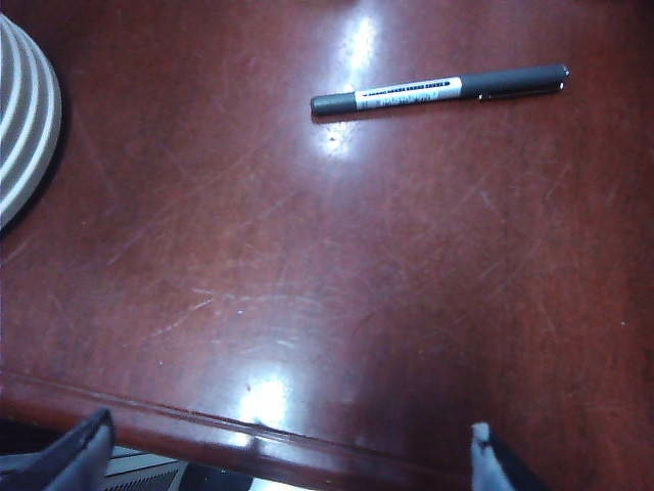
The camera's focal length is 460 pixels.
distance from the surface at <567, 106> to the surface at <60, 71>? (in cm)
27.8 cm
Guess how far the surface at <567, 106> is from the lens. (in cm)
Estimated at 24.8 cm.
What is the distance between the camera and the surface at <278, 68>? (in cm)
Roughly 26.0 cm from the viewpoint.
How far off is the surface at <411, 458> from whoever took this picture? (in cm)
Its depth is about 19.0 cm.
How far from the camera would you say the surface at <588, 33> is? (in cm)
About 26.5 cm.
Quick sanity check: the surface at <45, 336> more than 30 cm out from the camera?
No.
